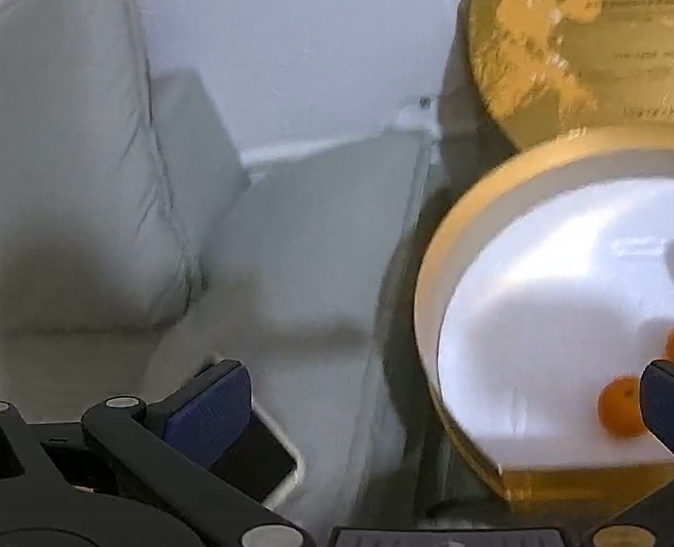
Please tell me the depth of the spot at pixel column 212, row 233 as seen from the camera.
~29.4 inches.

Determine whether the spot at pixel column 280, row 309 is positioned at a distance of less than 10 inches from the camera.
No.

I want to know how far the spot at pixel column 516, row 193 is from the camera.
~20.5 inches.

